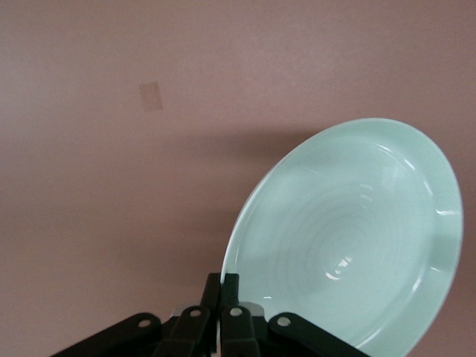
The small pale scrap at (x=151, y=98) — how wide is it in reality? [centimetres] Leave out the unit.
2.1
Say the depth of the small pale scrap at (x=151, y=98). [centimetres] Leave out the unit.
30.3
